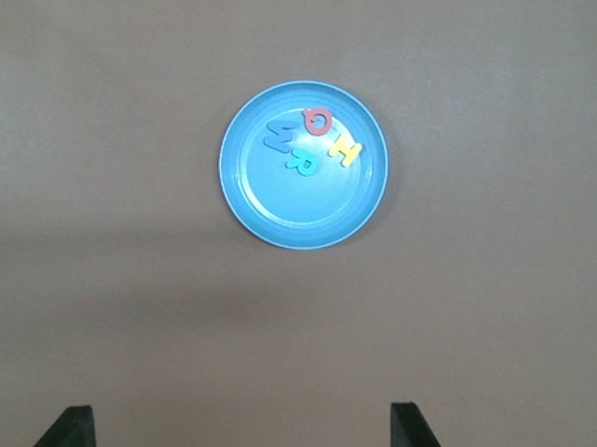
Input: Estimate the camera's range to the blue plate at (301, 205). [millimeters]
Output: 615 mm
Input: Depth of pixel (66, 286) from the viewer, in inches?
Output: 25.2 in
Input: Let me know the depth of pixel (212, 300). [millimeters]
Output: 635 mm
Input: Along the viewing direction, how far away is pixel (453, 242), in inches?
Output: 24.3 in
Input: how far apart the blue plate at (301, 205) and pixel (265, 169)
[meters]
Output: 0.061 m
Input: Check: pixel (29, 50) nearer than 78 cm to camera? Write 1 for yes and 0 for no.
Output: 1
